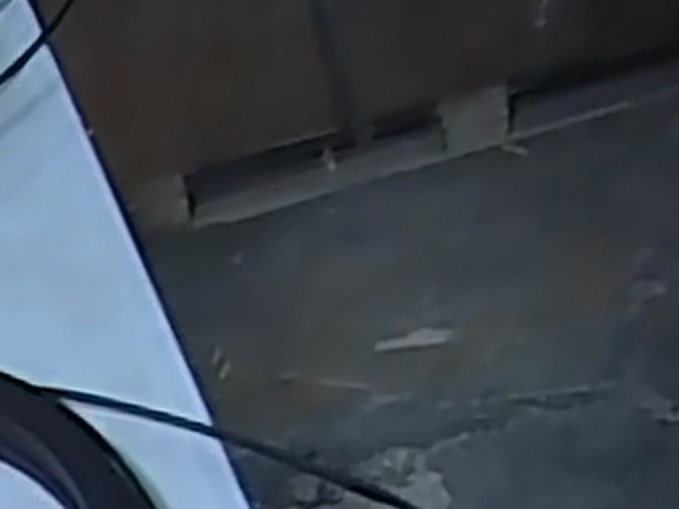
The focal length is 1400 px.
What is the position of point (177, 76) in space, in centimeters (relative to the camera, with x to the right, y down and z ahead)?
(-18.2, -20.0, 157.5)

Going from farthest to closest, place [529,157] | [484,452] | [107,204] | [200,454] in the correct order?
[529,157]
[484,452]
[107,204]
[200,454]

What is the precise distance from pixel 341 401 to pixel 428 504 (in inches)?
6.06

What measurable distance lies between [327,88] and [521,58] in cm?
26.2

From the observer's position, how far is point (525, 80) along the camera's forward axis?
1.794 metres

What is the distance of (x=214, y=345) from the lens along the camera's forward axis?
155.4 cm

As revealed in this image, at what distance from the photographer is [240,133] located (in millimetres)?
1687

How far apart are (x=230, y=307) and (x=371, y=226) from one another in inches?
9.09

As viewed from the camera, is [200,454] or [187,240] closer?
[200,454]

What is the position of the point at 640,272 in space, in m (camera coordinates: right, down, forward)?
(0.349, 0.021, 1.617)

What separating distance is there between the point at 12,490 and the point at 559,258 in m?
1.196

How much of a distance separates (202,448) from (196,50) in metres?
1.075

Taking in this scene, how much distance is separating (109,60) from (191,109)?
143 millimetres

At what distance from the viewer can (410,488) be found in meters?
1.417

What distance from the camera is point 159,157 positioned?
1663 mm

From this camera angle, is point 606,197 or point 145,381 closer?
point 145,381

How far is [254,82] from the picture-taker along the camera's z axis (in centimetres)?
164.1

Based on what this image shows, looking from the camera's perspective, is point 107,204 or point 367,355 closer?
point 107,204

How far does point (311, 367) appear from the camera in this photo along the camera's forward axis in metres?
1.529

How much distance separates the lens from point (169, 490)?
52.8cm

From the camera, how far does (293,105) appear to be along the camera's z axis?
170.9cm

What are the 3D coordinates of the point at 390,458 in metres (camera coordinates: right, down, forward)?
(0.053, 0.207, 1.443)

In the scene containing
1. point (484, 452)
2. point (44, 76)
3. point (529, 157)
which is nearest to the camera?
point (44, 76)
